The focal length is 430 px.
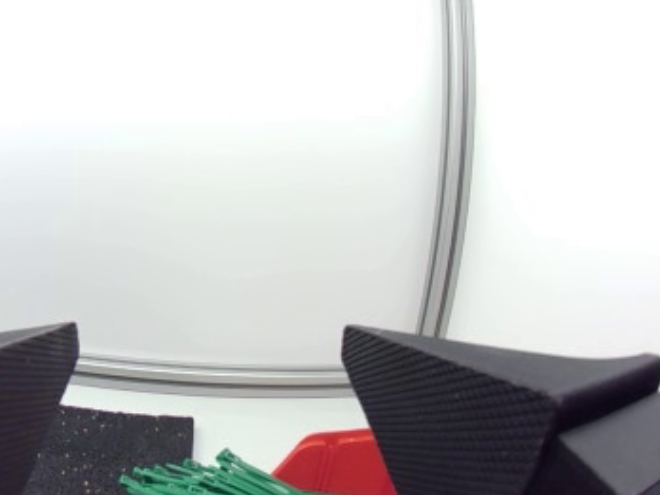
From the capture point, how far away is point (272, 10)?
55.5 centimetres

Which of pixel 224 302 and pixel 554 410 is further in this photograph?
pixel 224 302

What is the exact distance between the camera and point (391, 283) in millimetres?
694

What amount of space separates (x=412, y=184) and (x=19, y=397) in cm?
65.5

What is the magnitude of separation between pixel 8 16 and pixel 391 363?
0.689 m

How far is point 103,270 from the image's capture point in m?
0.563

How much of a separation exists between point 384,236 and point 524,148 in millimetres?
259

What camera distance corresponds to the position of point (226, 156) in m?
0.586

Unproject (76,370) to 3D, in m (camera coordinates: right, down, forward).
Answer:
(-0.363, 0.192, 0.540)

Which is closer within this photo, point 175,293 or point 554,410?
point 554,410

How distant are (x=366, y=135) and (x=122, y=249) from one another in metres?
0.402

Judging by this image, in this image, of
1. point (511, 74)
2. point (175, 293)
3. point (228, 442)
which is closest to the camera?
point (228, 442)

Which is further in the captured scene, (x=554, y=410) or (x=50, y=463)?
(x=50, y=463)

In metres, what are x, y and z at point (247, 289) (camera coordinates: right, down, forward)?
(-0.121, 0.062, 0.631)

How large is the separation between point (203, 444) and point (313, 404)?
0.194 metres

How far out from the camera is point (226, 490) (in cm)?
29.6

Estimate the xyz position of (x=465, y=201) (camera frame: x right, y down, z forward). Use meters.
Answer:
(0.214, -0.067, 0.649)

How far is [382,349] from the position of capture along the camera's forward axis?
3.62 inches

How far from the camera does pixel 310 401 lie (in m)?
0.633

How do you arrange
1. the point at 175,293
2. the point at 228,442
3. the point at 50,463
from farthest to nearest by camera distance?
the point at 175,293
the point at 228,442
the point at 50,463

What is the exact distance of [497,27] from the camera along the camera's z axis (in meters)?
0.543

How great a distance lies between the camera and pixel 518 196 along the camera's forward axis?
535mm

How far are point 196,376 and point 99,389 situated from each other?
0.146 meters
